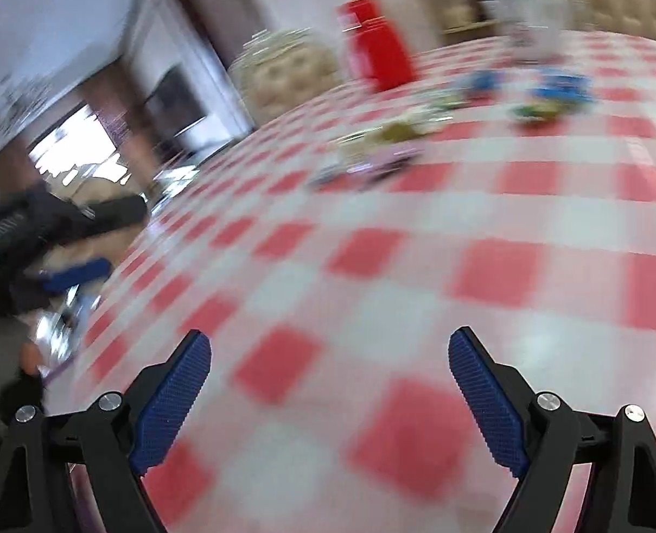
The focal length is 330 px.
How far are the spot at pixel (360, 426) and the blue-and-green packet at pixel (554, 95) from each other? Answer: Roughly 40.6cm in a straight line.
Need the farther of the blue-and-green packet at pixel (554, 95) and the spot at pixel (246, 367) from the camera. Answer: The blue-and-green packet at pixel (554, 95), I'd say.
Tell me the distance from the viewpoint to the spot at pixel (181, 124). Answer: I'd say 380.0cm.
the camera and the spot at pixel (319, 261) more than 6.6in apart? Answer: Yes
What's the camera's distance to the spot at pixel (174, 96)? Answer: Roughly 334.6cm.
